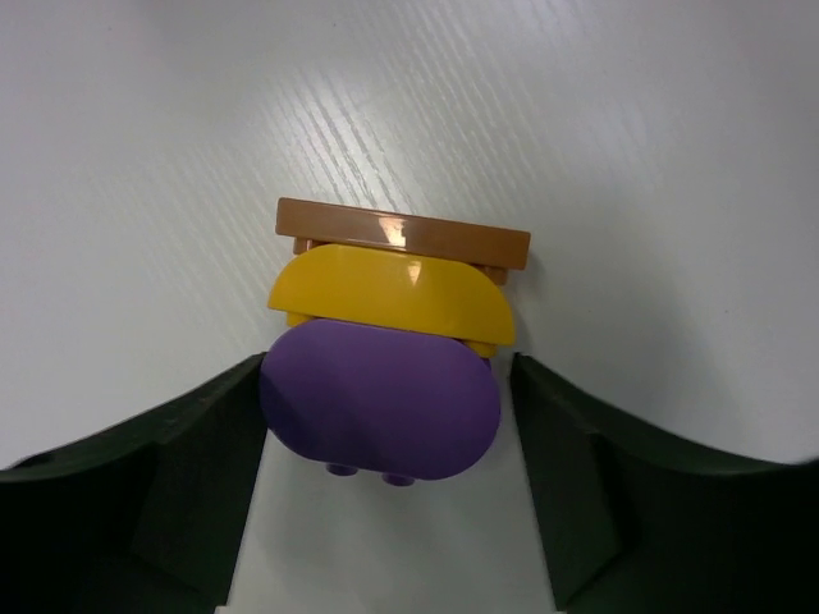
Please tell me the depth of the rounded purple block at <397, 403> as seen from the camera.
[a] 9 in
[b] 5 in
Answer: b
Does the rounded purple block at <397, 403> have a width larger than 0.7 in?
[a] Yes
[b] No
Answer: a
